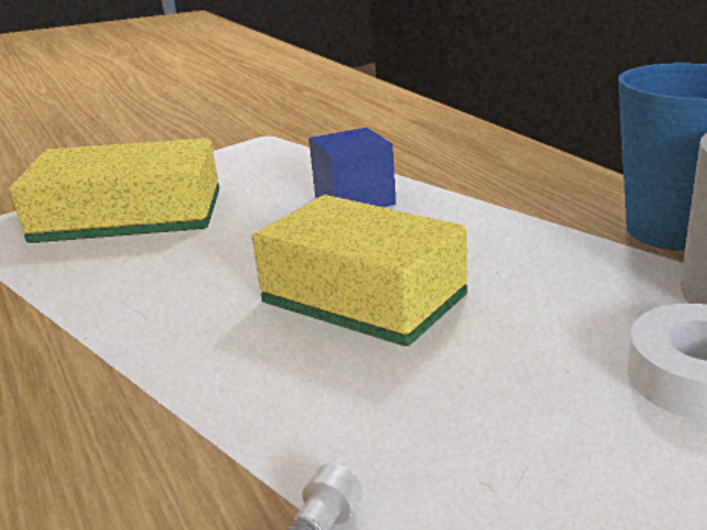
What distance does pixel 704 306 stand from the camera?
0.335m

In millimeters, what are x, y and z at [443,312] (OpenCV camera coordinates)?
(46, 24, 382)

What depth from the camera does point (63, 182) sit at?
48.8 cm

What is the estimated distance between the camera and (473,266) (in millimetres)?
429

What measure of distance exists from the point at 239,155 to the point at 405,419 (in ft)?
1.218

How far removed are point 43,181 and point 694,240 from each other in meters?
0.381

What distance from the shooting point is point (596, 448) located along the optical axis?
11.27 inches

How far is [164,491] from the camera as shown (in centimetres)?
29.1

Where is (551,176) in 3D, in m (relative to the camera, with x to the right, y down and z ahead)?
(0.144, -0.064, 0.545)

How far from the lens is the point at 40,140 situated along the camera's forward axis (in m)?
0.706

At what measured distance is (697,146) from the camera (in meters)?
0.389

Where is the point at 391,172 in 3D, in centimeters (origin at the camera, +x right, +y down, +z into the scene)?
(2.6, -6.1, 50.7)

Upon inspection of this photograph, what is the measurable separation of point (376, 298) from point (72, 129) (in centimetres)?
47.7

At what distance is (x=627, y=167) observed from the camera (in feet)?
1.414

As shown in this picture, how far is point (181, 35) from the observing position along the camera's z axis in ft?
3.705
